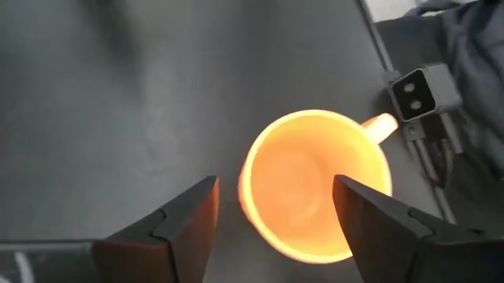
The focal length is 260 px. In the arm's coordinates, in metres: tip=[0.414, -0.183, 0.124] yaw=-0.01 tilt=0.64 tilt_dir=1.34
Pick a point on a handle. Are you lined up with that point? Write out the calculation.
Handle: pixel (380, 126)
Going straight down, the gripper lands at: (245, 202)
Error right in the picture ≈ 0.073 m
Error up in the picture ≈ 0.042 m
Picture right, in the arm's axes = (cos(yaw), sin(yaw)) = (cos(-0.01), sin(-0.01)) = (1.000, -0.010)
Picture up, in the arm's axes = (-sin(yaw), cos(yaw)) = (0.010, 1.000)
Move = error right * picture right + error up * picture up = 0.073 * (1.000, -0.010) + 0.042 * (0.010, 1.000) = (0.073, 0.041) m
New position = tip + move = (0.414, -0.183) + (0.073, 0.041) = (0.487, -0.142) m
Distance to move = sqrt(0.073^2 + 0.041^2) = 0.084 m
Lined up (within 0.02 m)? 0.084 >= 0.02, so no
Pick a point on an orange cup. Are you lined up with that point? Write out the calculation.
Orange cup: pixel (287, 212)
Going straight down, the gripper lands at: (245, 202)
Error right in the picture ≈ 0.033 m
Error up in the picture ≈ -0.008 m
Picture right, in the arm's axes = (cos(yaw), sin(yaw)) = (cos(-0.01), sin(-0.01)) = (1.000, -0.010)
Picture up, in the arm's axes = (-sin(yaw), cos(yaw)) = (0.010, 1.000)
Move = error right * picture right + error up * picture up = 0.033 * (1.000, -0.010) + (-0.008) * (0.010, 1.000) = (0.033, -0.008) m
New position = tip + move = (0.414, -0.183) + (0.033, -0.008) = (0.447, -0.191) m
Distance to move = sqrt(0.033^2 + (-0.008)^2) = 0.034 m
Lined up (within 0.02 m)? 0.034 >= 0.02, so no
